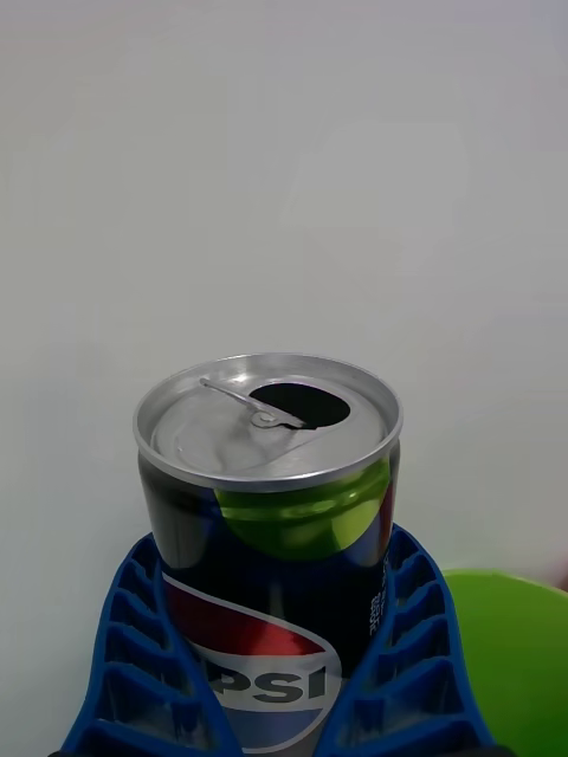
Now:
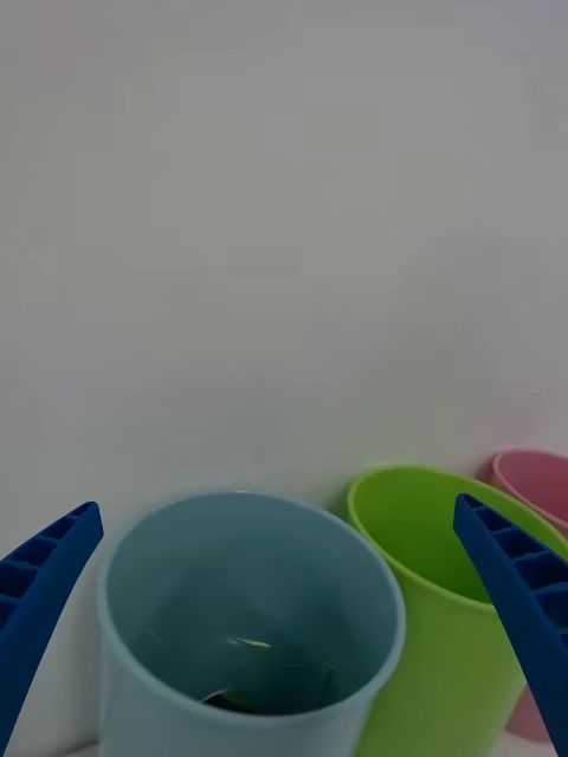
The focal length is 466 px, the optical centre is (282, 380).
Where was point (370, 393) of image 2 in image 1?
[420, 485]
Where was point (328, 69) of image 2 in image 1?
[350, 105]
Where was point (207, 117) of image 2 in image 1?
[198, 176]
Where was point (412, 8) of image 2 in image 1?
[458, 22]
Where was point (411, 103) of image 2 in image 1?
[460, 136]
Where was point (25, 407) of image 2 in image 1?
out of view
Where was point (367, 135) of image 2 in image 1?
[404, 180]
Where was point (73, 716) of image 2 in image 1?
out of view
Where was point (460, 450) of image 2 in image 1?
[539, 544]
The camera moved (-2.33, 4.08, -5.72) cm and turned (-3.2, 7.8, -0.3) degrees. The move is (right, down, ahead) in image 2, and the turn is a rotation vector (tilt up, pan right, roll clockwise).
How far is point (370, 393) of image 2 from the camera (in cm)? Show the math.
Same point in image 1: (420, 485)
Lens distortion: small
Without the rotation = (420, 485) rotated by (3.2, -7.8, 0.3) degrees = (352, 456)
Shift in y = 456 - 393 = 63 px
Pixels from centre = 456 - 380 = 76 px
Depth = (focal length * move down - pixels from centre * move ahead) / shift = (466 * 4.08 - 76 * (-5.72)) / 63 = (1901.28 - (-434.72)) / 63 = 2336 / 63 = 37.1 cm
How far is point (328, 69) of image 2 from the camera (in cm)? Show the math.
Same point in image 1: (350, 105)
Lens distortion: small
Without the rotation = (350, 105) rotated by (3.2, -7.8, 0.3) degrees = (289, 72)
Shift in x = 289 - 328 = -39 px
Pixels from centre = 289 - 282 = 7 px
Depth = (focal length * move right - pixels from centre * move ahead) / shift = (466 * (-2.33) - 7 * (-5.72)) / (-39) = (-1085.78 - (-40.04)) / (-39) = -1045.74 / (-39) = 26.8 cm
